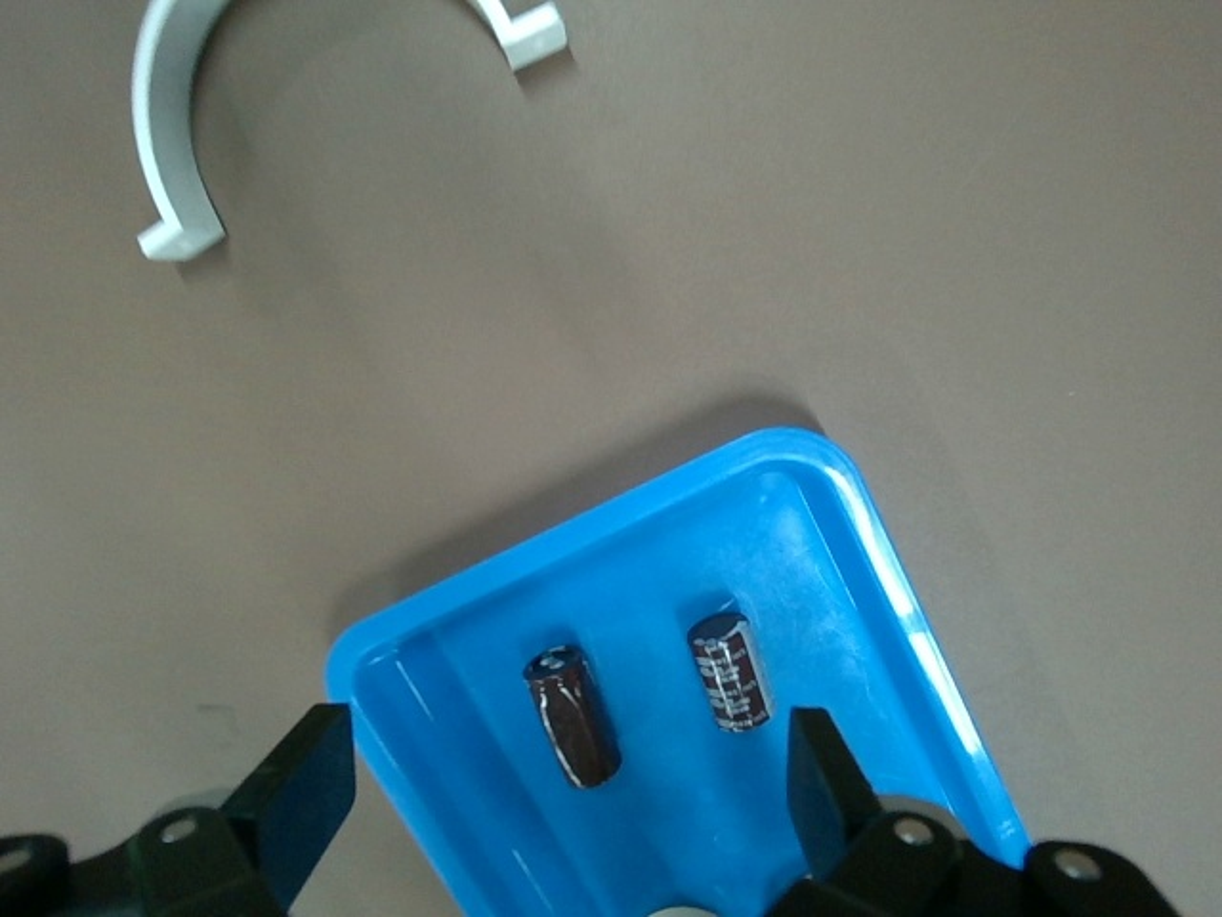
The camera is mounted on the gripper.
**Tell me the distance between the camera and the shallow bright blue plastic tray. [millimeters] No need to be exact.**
Depth: 342 millimetres.

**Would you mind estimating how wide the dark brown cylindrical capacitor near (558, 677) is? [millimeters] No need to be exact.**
Around 28 millimetres, I'd say.

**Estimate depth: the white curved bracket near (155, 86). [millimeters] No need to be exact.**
About 299 millimetres.

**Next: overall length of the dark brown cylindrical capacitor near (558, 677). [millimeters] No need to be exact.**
Roughly 67 millimetres at its longest.

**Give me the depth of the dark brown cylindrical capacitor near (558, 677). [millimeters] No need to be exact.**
Depth: 339 millimetres.

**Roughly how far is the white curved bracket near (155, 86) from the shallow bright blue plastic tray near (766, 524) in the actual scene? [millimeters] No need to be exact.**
About 318 millimetres apart.

